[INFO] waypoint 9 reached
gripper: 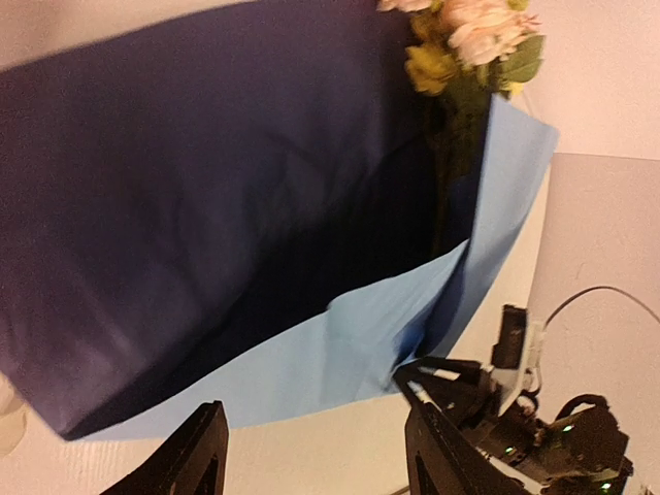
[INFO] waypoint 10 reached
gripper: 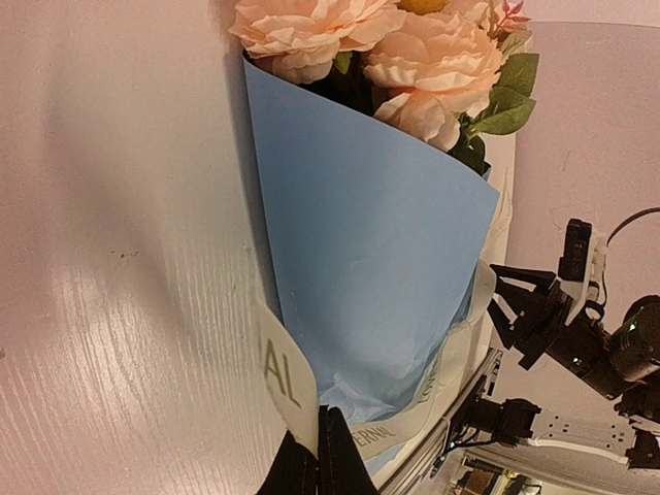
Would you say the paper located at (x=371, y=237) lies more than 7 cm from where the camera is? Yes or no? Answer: Yes.
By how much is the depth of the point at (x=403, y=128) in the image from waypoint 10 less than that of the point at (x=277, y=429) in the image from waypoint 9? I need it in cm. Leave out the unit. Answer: 10.5
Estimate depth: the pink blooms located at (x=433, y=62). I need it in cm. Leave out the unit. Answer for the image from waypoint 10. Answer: 11.7
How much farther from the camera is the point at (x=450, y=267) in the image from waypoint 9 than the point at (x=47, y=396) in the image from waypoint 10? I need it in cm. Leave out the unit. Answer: 13.7
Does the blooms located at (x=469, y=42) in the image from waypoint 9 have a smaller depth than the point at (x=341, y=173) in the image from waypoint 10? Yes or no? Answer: No.
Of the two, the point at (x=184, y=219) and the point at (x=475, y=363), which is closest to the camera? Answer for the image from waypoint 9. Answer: point at (x=184, y=219)
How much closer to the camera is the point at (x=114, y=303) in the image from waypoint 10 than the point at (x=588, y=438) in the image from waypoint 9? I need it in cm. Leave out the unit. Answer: 6.9
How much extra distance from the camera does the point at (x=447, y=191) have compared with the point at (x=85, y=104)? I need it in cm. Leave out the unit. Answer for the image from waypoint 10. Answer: 5.6
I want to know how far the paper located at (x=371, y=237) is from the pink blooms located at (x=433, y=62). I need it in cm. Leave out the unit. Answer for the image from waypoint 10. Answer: 7.7
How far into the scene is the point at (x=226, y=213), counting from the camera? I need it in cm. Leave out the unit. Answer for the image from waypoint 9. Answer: 19.3
